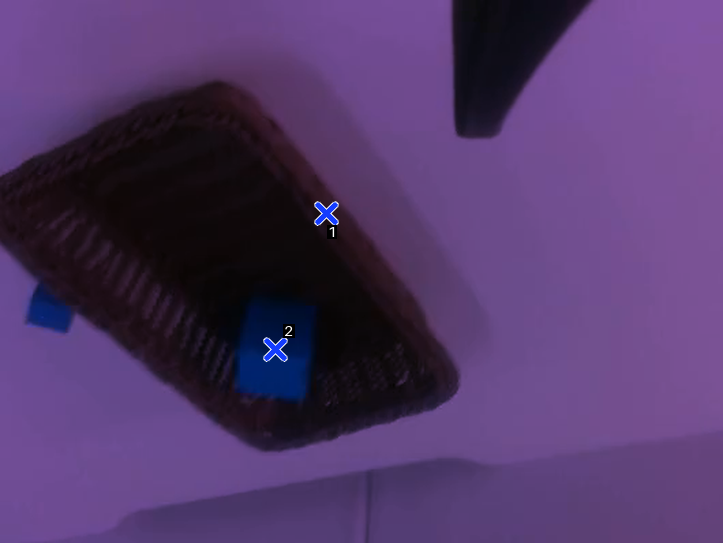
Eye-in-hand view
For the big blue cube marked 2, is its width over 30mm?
Yep
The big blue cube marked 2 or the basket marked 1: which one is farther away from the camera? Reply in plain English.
The big blue cube is further.
